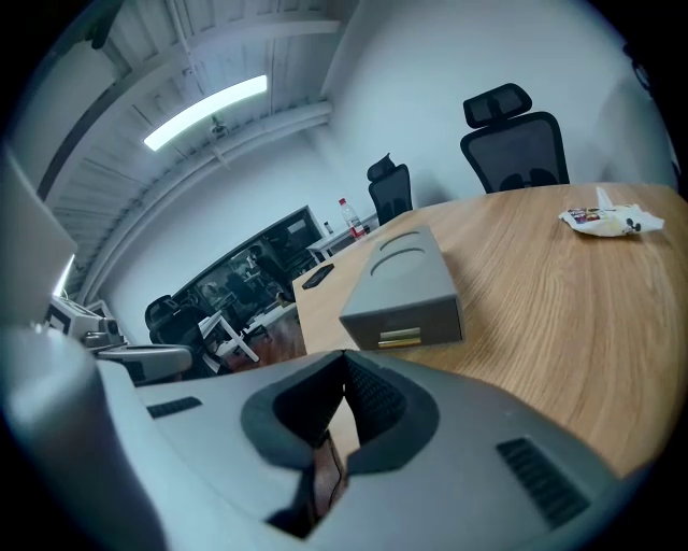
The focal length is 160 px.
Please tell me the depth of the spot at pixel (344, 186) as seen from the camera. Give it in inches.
105.3 inches
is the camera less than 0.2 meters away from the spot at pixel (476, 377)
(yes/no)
yes
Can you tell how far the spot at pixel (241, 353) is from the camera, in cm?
210.0 centimeters
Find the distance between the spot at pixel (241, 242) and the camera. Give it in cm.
232.4 centimeters
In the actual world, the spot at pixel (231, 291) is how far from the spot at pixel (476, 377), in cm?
313.8 centimeters
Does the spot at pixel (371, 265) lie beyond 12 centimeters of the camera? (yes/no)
yes
